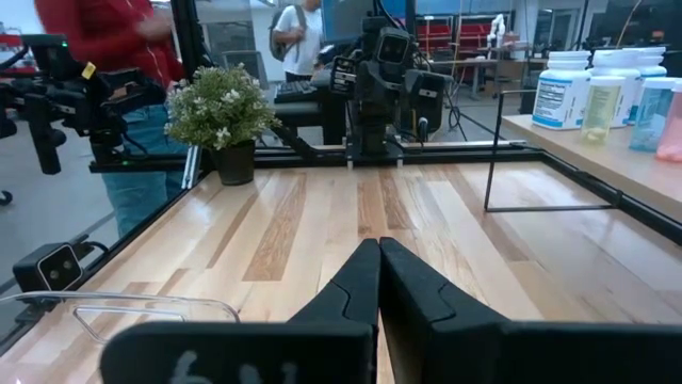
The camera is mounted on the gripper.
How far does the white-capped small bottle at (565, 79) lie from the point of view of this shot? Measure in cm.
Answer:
37.4 centimetres
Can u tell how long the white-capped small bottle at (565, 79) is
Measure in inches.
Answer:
3.2 inches
